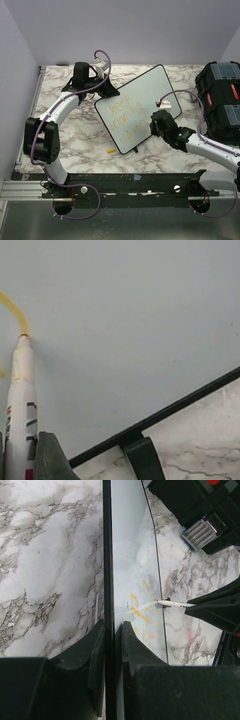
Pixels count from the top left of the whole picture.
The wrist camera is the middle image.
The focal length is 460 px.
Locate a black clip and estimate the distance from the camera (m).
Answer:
[140,461], 0.213 m

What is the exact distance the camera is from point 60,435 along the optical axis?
210 millimetres

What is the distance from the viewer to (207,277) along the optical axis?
0.641ft

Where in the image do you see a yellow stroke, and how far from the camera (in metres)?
(0, 298), 0.167 metres

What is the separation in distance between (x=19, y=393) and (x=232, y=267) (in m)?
0.103

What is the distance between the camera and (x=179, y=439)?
0.802 ft

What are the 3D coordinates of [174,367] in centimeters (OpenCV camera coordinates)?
(2.4, 0.4, 21.4)

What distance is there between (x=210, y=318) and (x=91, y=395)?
0.061 m

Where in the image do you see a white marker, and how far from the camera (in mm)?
(16, 407), 145 mm

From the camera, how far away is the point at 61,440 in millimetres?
212

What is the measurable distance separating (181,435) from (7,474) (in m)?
0.140

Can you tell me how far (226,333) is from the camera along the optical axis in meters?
0.215

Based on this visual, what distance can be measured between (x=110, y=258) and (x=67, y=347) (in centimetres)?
3.9

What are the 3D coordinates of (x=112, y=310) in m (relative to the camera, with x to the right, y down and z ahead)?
(-0.004, -0.020, 0.187)

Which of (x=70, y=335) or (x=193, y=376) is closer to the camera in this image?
(x=70, y=335)

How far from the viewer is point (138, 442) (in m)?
0.210

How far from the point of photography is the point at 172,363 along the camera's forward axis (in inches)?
8.35

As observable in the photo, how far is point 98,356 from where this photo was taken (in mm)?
196
